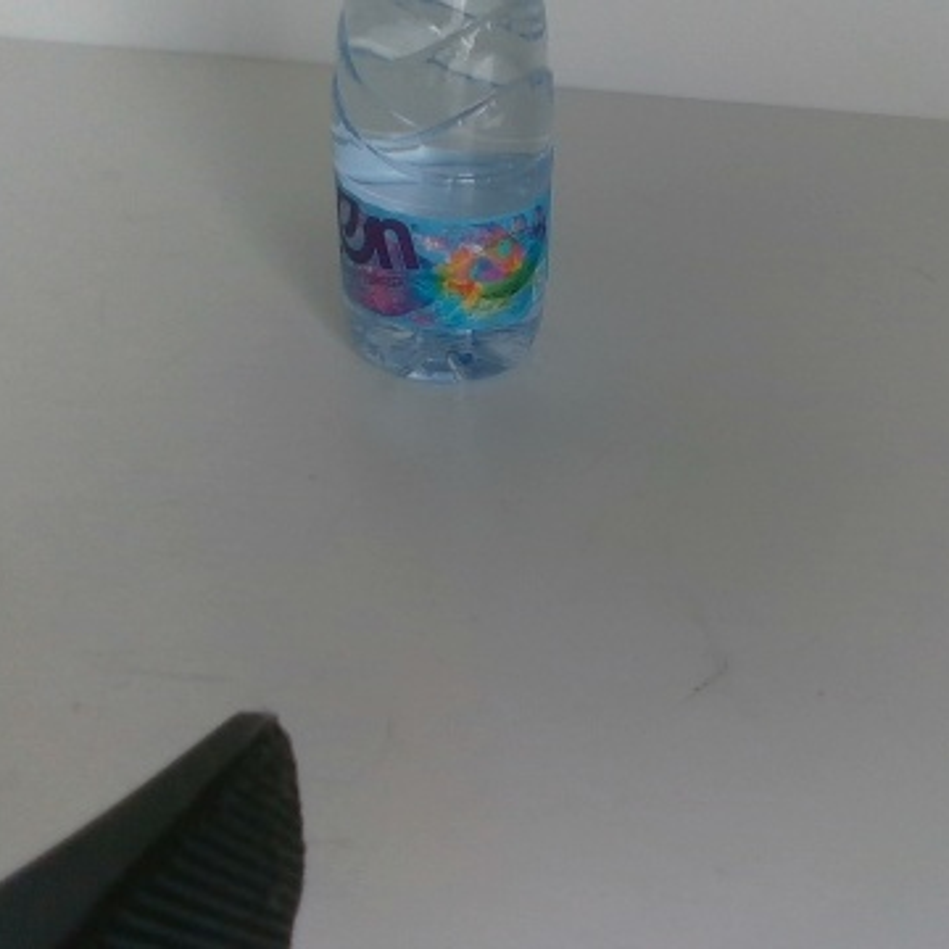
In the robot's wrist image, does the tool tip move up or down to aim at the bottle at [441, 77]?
up
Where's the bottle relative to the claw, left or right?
left
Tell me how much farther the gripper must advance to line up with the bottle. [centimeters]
~23.9 cm
